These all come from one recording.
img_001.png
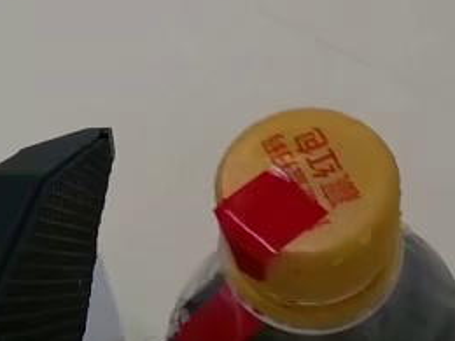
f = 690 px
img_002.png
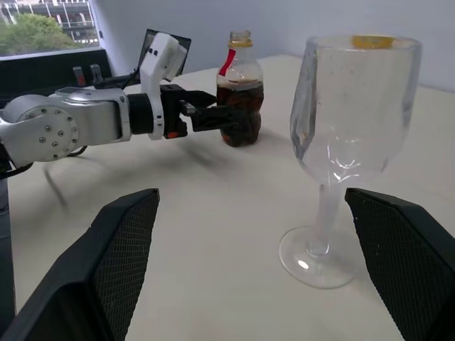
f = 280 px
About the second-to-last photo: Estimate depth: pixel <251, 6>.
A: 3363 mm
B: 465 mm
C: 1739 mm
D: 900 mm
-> B: 465 mm
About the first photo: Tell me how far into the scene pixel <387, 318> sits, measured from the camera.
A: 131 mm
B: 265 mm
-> A: 131 mm
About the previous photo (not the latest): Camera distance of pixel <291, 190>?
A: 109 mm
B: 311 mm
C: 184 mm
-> A: 109 mm
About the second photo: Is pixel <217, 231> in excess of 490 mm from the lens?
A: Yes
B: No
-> B: No
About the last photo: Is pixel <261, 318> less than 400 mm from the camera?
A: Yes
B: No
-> A: Yes
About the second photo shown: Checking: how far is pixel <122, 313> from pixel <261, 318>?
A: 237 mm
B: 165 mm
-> B: 165 mm
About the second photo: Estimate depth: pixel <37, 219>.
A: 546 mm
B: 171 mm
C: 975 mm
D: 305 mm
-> D: 305 mm
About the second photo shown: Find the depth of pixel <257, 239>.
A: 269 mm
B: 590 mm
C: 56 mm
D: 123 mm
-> A: 269 mm
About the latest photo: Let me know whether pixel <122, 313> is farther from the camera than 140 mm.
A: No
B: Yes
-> A: No
